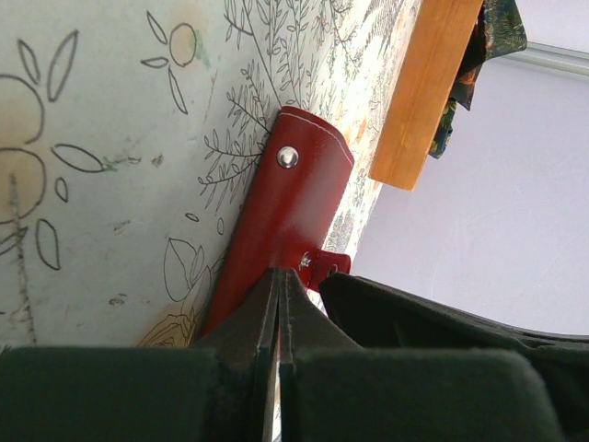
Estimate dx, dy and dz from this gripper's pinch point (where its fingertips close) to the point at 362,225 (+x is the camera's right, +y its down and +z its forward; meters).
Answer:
(0.096, -0.015, 0.386)

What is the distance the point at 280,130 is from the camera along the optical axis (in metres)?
0.128

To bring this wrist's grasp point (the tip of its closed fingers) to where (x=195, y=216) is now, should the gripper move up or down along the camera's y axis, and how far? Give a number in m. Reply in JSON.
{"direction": "up", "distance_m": 0.021}

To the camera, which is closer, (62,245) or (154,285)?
(62,245)

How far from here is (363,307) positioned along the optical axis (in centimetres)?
15.2

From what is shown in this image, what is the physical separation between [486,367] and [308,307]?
0.071m

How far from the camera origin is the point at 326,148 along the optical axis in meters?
0.136

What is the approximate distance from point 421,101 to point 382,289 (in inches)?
10.97

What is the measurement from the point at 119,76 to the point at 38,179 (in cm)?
2.1

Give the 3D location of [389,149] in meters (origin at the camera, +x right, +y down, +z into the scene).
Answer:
(0.095, -0.071, 0.398)

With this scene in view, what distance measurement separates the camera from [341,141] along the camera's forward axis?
0.476 feet

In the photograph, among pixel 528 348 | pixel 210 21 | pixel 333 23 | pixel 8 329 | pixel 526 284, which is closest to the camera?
pixel 8 329

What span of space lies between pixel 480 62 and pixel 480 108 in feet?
1.145

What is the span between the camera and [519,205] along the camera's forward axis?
653mm

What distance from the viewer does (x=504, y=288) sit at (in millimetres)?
620

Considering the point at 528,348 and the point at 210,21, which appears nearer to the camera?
the point at 210,21

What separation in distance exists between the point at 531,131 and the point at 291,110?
2.300ft

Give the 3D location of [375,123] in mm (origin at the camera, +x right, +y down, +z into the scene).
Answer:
(67, -81, 335)

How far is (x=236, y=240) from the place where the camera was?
131mm

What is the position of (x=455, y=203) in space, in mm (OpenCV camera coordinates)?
(269, -28, 669)

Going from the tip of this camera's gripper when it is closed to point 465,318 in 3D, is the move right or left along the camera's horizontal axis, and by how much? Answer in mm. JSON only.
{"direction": "right", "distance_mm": 64}

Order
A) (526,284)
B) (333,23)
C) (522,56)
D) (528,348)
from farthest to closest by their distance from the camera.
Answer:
(522,56) → (526,284) → (333,23) → (528,348)

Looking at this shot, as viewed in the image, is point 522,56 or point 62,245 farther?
point 522,56

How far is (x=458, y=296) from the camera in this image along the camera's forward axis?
62.7 centimetres

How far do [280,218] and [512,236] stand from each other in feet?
2.034

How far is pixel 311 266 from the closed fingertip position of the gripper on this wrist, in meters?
0.025

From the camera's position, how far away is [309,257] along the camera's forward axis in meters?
0.166
